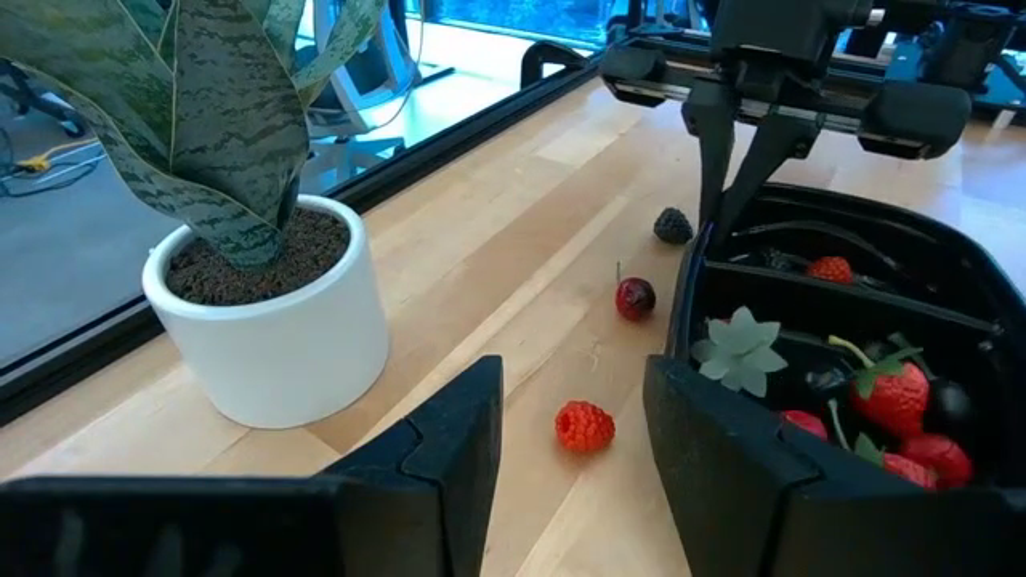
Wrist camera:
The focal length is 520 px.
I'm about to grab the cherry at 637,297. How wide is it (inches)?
0.9 in
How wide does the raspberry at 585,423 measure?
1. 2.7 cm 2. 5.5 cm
1. 2.7 cm
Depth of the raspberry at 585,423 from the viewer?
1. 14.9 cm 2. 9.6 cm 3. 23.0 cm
3. 23.0 cm
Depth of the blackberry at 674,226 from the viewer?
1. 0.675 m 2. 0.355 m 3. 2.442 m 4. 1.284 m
2. 0.355 m
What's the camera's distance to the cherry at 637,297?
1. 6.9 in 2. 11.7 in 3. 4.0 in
2. 11.7 in
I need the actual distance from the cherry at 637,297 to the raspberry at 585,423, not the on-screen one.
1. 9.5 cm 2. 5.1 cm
1. 9.5 cm
